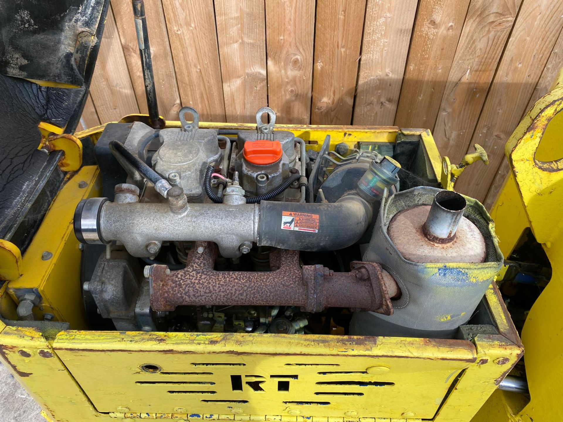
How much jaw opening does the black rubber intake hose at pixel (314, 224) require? 7 cm
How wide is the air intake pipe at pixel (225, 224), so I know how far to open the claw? 8 cm
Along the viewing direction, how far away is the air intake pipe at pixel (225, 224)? 86 cm
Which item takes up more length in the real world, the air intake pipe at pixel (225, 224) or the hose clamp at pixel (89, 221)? the air intake pipe
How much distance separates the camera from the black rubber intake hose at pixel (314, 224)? 87 cm
